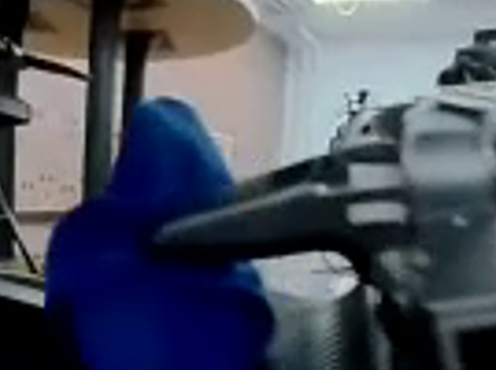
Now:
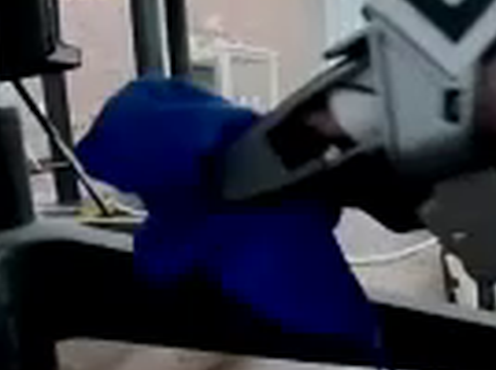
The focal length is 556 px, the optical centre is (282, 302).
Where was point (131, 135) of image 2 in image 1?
moved
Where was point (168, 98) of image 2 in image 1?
moved
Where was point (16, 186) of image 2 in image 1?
out of view
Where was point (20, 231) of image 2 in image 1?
out of view
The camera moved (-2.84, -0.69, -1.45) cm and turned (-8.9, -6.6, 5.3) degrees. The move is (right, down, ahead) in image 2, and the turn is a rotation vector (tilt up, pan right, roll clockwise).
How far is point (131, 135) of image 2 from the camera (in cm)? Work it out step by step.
Same point in image 1: it moved, so can't triangulate
Depth ≈ 23.3 cm
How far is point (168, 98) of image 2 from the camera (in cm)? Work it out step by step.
Same point in image 1: it moved, so can't triangulate
Depth ≈ 23.6 cm
